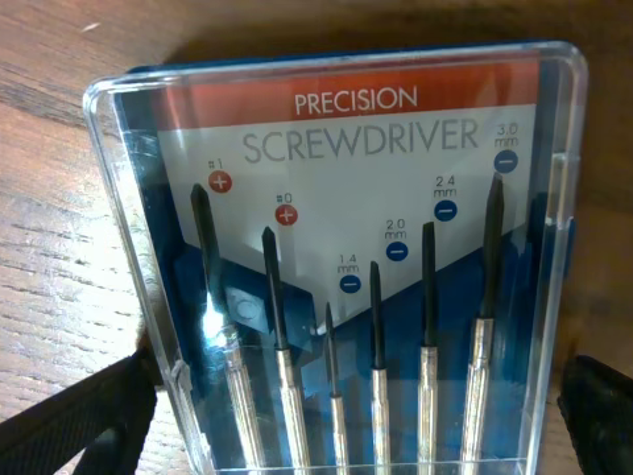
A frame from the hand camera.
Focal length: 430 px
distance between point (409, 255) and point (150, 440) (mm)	83
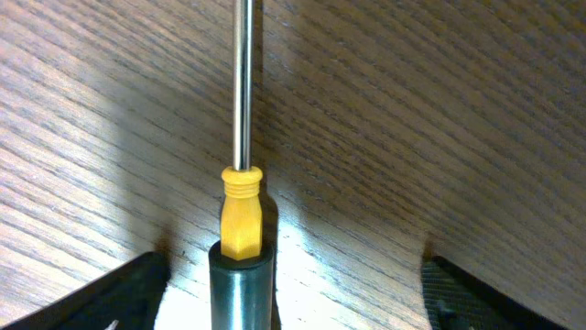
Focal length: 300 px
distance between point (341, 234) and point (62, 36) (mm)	95
